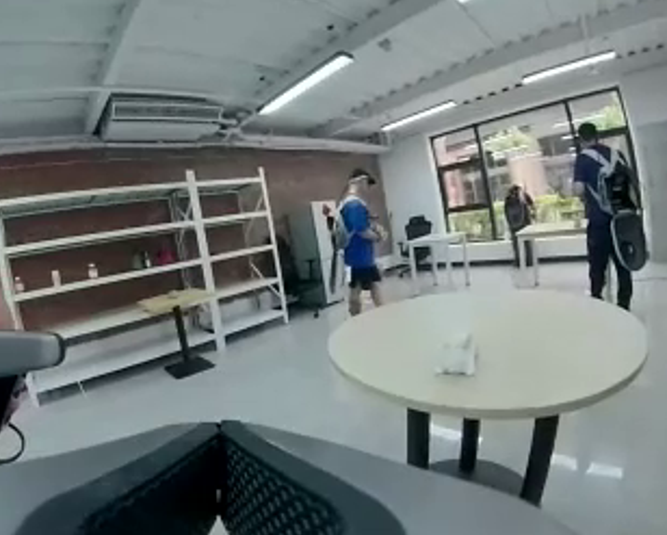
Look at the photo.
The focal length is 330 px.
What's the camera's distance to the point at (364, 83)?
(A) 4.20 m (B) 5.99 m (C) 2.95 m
A
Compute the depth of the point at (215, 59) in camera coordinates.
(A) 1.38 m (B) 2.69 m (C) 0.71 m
B
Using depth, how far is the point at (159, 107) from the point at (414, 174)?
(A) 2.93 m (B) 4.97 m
B
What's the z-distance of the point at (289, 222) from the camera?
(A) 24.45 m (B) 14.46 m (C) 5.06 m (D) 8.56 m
C
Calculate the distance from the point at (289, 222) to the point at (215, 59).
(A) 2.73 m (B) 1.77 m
A
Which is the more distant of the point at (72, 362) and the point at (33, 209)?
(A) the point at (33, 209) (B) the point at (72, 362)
B
